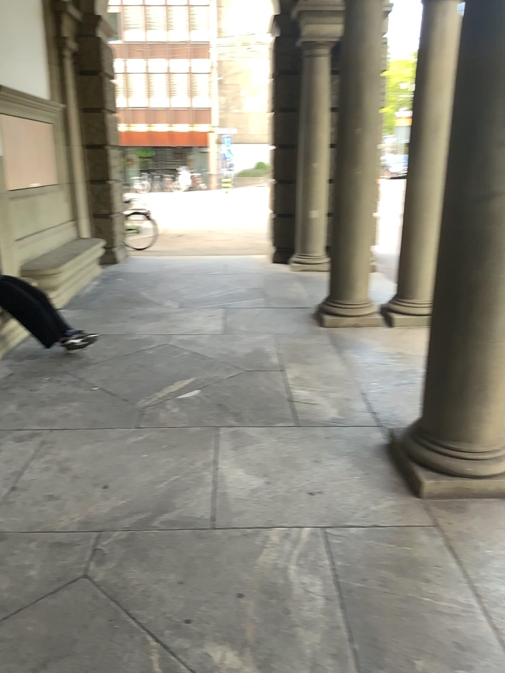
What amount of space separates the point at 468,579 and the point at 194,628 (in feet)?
3.53

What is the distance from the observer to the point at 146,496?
2779mm

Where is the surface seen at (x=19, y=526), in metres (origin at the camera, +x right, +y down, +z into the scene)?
(-1.03, 0.84, 2.55)

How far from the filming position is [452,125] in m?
2.45

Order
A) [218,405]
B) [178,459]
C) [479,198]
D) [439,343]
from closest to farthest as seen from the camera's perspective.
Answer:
[479,198] < [439,343] < [178,459] < [218,405]

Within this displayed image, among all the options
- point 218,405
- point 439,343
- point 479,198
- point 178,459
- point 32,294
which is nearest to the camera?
point 479,198

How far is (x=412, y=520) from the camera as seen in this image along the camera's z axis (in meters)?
2.61

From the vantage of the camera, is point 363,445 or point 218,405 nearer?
point 363,445

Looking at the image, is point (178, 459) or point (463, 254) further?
point (178, 459)

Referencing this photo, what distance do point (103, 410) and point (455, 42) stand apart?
283 centimetres

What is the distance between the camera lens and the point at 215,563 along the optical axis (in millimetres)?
2314

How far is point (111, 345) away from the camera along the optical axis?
16.1ft

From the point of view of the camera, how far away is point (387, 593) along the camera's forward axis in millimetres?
2171

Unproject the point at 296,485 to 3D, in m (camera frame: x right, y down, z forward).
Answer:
(0.22, 0.75, 2.88)

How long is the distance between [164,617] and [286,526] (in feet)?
2.34

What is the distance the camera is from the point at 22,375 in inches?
170

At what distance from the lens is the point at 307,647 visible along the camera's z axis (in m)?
1.93

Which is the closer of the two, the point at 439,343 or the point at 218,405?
the point at 439,343

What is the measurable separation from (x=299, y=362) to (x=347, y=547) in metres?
2.28

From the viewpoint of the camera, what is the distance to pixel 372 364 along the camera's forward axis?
4.61 m

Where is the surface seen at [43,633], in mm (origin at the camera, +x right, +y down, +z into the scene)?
(-713, 1015, 1969)

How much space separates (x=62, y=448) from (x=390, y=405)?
6.89 ft

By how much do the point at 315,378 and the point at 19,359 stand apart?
238cm
